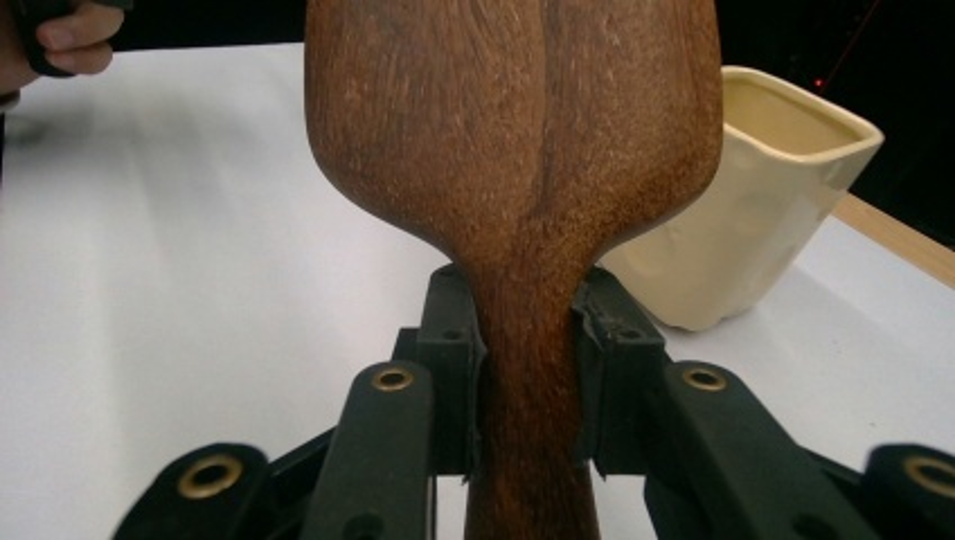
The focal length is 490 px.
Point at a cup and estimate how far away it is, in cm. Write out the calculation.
Location: (701, 266)
Opposite edges: (664, 322), (809, 95)
Size in pixels = √((809 − 664)² + (322 − 95)²) = 269 px
Real size ≈ 13.1 cm
Distance from the camera = focal length × real size ÷ size in pixels = 490 × 13.1 ÷ 269 = 23.9 cm
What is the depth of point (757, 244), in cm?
21.1
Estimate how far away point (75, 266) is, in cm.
24.3
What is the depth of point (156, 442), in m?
0.186
